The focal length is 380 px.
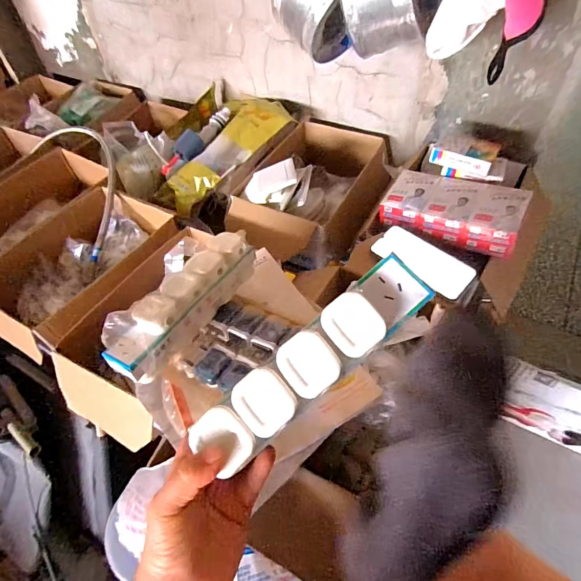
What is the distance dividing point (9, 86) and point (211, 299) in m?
1.43

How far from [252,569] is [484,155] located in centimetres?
67.7

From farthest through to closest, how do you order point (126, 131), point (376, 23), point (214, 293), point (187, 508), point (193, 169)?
point (126, 131) → point (193, 169) → point (376, 23) → point (214, 293) → point (187, 508)

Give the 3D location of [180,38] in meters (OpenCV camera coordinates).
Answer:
(-0.291, -0.666, 1.014)

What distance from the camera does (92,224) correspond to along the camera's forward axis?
0.83 meters

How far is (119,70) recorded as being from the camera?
119.4 cm

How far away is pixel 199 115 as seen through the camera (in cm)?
100.8

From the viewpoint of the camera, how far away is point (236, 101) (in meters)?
1.01

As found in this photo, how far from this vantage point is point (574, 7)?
58.2cm

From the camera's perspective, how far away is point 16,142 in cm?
113.7

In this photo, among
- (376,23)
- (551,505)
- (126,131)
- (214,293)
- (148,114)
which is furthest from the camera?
(551,505)

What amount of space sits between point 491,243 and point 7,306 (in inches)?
33.68

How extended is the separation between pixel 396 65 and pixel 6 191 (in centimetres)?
88.7

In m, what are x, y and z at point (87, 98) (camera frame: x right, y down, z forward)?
(-0.629, -0.595, 1.193)

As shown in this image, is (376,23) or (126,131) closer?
(376,23)

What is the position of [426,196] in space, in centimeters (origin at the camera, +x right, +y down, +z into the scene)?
(23.4, -16.2, 66.2)

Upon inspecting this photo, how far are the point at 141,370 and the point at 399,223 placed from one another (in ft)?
1.58

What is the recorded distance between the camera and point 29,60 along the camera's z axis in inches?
53.18

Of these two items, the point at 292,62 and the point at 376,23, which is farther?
the point at 292,62

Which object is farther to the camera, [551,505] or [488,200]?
[551,505]

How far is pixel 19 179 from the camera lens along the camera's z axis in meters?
0.89

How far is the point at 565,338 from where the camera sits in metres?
1.71

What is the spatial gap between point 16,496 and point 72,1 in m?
1.43
